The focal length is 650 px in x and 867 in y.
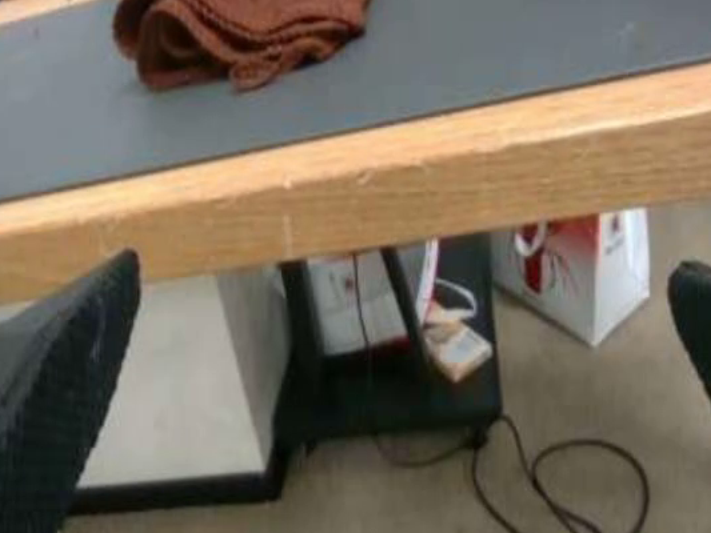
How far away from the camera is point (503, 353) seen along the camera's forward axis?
4.664 feet

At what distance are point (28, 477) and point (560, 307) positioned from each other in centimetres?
146.6

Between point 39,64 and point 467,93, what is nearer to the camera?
point 467,93

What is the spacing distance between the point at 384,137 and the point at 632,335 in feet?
4.108

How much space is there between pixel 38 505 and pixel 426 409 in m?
1.200

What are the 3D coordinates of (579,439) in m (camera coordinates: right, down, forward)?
(0.416, 0.240, 1.224)

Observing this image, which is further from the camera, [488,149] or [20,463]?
[488,149]

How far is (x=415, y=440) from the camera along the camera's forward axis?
51.61 inches

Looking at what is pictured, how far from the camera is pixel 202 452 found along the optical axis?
1.277 m

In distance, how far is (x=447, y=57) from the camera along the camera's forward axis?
314mm

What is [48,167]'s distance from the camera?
320 millimetres

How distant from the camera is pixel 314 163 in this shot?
0.266 m

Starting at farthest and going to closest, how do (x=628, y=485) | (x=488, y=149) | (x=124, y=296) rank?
(x=628, y=485) > (x=488, y=149) > (x=124, y=296)

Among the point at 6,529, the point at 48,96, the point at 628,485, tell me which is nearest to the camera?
the point at 6,529

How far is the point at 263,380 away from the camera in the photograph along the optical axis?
4.254 feet

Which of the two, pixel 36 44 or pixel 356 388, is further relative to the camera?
pixel 356 388

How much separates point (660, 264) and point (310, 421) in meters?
0.888

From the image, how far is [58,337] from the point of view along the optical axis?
0.093 metres

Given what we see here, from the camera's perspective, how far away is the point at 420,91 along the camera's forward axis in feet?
0.955

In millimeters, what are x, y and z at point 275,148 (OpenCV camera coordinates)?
(-35, -39, 282)

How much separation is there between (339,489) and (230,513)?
0.725 feet

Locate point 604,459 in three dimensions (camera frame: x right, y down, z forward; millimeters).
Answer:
(448, 259, 1185)

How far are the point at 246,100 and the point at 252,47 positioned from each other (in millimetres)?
33
